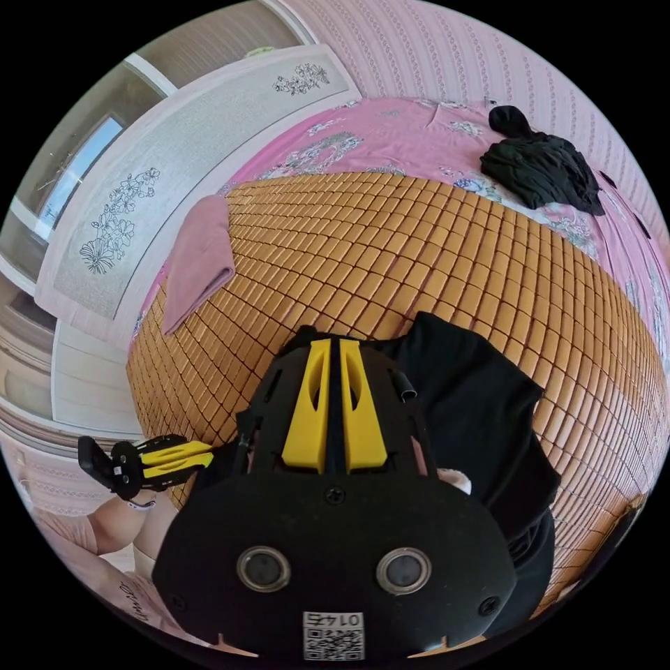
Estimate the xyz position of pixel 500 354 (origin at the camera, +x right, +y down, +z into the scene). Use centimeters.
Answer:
(17.7, 1.4, 16.3)

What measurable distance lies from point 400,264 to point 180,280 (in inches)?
18.83

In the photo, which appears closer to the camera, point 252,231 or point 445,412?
point 445,412

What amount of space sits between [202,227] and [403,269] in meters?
0.465

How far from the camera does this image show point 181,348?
35.7 centimetres

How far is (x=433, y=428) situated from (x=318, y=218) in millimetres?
378

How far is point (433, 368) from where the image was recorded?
0.191 metres

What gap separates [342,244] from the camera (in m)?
0.287

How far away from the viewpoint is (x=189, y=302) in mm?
348

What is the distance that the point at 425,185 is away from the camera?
276mm

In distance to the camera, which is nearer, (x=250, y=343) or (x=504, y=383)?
(x=504, y=383)

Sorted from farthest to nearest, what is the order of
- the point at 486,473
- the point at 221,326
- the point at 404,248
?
the point at 221,326 → the point at 404,248 → the point at 486,473

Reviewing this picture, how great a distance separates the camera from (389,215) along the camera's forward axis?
0.278 meters

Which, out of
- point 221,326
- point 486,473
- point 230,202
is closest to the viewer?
point 486,473

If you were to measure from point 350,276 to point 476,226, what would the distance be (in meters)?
0.222

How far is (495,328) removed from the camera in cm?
18.7

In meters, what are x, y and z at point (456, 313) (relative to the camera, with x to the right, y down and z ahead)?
(0.147, -0.034, 0.207)

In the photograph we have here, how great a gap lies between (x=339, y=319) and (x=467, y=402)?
0.181 meters

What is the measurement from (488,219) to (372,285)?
0.789ft

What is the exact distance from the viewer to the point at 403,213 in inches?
10.61

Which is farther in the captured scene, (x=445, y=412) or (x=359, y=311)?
(x=359, y=311)

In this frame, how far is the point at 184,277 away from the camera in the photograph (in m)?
0.363

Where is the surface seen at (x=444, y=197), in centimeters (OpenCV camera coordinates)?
(19.5, -25.4, 25.6)
